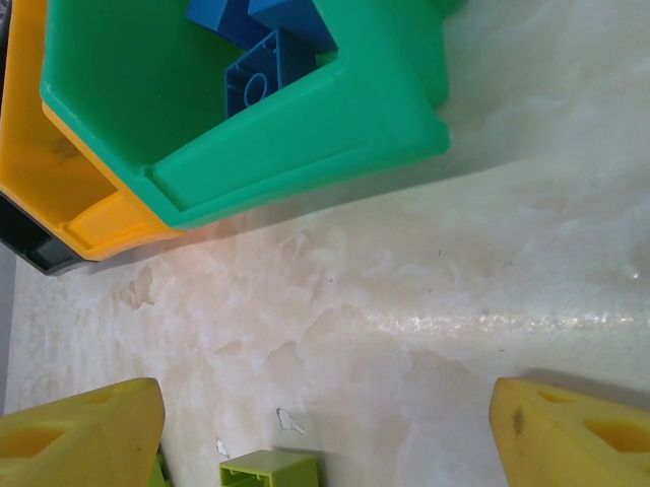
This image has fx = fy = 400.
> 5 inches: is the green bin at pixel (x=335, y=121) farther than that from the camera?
no
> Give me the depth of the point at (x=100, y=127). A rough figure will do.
5 inches
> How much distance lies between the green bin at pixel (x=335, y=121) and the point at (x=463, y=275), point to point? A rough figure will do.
2 inches
